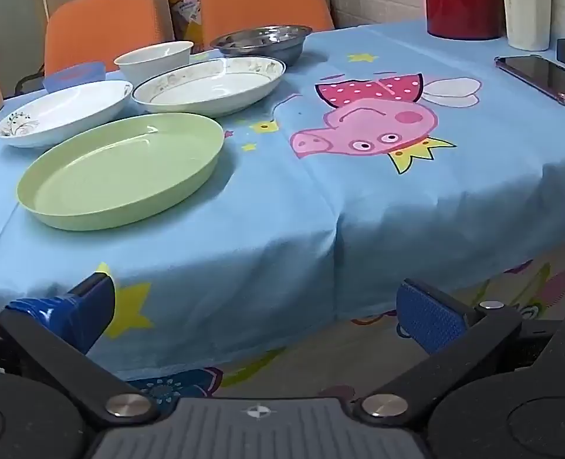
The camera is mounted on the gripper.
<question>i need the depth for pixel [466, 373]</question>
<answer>6.9 cm</answer>
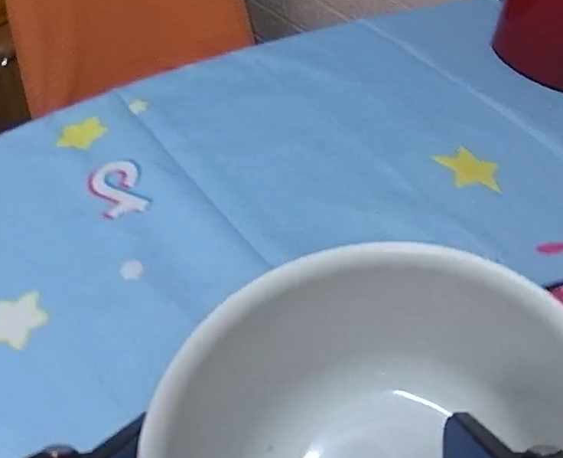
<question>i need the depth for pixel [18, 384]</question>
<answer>25.8 cm</answer>
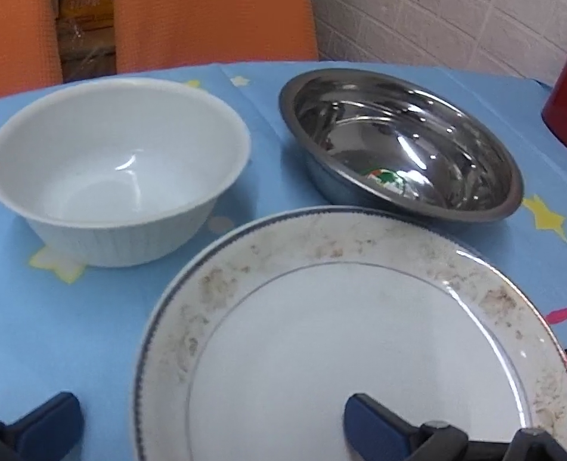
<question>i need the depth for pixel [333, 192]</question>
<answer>21.8 cm</answer>
